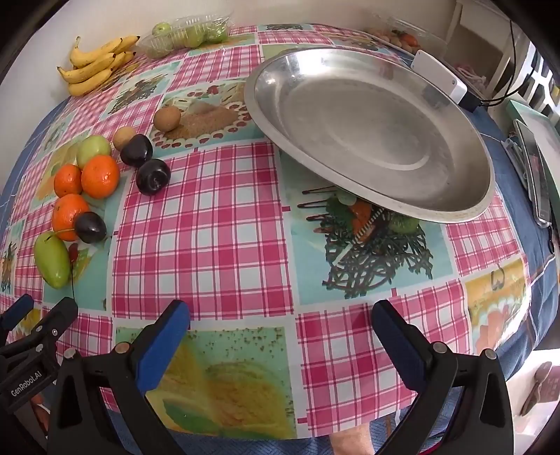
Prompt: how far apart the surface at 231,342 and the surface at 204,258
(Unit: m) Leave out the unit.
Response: 0.05

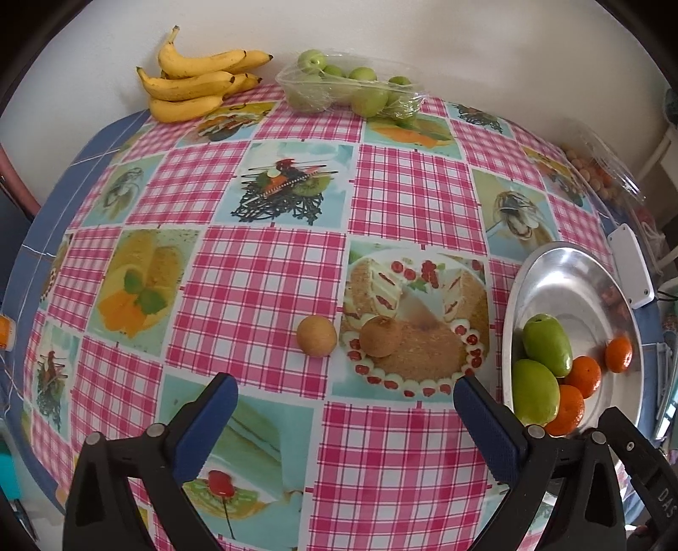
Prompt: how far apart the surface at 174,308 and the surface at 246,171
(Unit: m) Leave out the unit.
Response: 0.15

